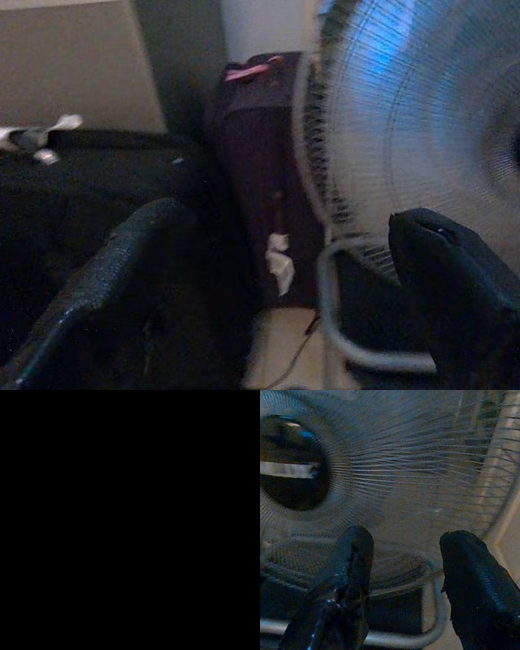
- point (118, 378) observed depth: 0.068 m
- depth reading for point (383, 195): 0.364 m
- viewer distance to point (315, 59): 0.330 m
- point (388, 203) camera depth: 0.367 m
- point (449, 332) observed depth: 0.073 m
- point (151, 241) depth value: 0.077 m
